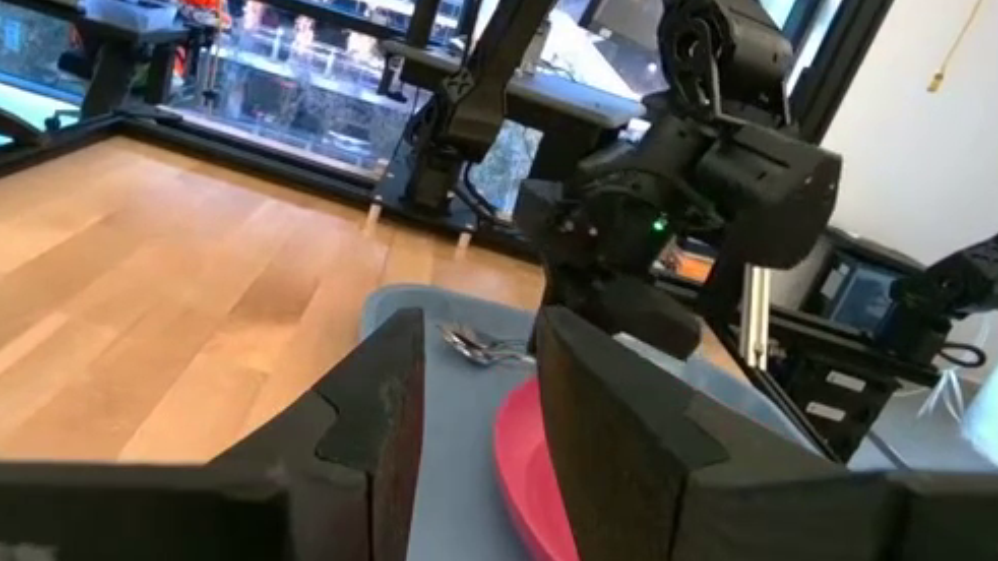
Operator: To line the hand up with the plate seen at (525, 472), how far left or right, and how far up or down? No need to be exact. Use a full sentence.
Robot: In the wrist camera view, aligning the jaws with the plate takes a move of 2 inches to the right and 8 inches down.
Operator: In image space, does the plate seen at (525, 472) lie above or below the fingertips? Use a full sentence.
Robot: The plate seen at (525, 472) appears below the fingertips in the 2D image.
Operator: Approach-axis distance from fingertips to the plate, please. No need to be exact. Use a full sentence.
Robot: The approach depth from the fingertips to the plate is about 9 inches.
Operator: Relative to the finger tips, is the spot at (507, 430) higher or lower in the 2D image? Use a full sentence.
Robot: In the 2D image, the spot at (507, 430) appears lower than the finger tips.
